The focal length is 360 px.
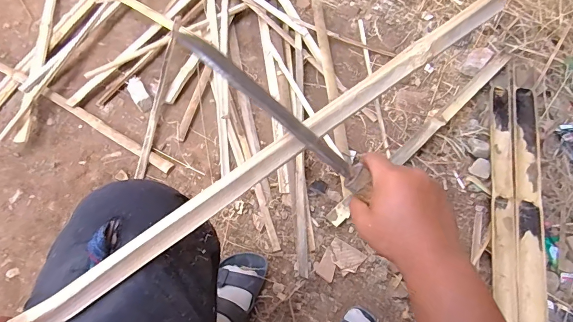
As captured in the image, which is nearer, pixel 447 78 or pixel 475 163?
pixel 475 163

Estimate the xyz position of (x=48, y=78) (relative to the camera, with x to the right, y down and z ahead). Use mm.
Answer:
(-621, -214, 998)

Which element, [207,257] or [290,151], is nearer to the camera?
[290,151]

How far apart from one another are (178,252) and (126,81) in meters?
0.789

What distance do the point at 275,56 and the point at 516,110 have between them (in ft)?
2.303

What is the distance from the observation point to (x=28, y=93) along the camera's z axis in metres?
0.979

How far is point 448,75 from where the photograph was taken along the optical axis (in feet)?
3.663

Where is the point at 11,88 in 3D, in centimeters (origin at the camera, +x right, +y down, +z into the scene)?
(-73.5, -19.3, 102.5)

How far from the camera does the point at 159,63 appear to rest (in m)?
1.104

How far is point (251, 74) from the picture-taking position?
1.106m

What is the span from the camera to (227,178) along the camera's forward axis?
368 millimetres

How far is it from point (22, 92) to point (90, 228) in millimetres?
842

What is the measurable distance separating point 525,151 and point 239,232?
76.1 centimetres

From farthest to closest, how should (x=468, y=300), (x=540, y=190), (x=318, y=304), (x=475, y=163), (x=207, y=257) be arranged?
(x=475, y=163)
(x=540, y=190)
(x=318, y=304)
(x=207, y=257)
(x=468, y=300)

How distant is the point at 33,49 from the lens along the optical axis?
110.0 cm

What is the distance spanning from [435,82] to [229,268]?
0.822 metres

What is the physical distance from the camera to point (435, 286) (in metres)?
0.291

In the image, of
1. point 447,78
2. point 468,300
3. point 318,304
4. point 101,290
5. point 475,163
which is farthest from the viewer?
point 447,78

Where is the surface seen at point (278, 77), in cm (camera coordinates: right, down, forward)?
(-2.0, -24.1, 106.2)

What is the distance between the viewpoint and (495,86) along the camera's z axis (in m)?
1.034

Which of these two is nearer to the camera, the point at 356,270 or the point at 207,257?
the point at 207,257

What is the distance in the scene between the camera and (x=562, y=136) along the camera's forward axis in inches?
37.00

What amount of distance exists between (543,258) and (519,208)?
0.405 ft
